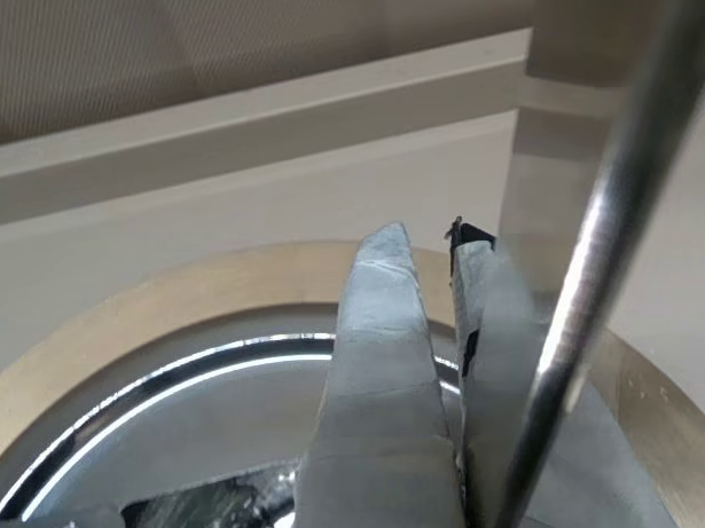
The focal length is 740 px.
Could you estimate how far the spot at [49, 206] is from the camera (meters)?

around 0.293 m

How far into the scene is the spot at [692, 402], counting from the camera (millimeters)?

around 239 mm

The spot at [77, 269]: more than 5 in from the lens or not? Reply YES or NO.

YES

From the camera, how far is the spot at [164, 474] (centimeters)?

around 23.6 cm

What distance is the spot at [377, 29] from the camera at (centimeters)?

around 27.4 cm

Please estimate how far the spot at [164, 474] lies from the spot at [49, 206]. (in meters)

around 0.121 m

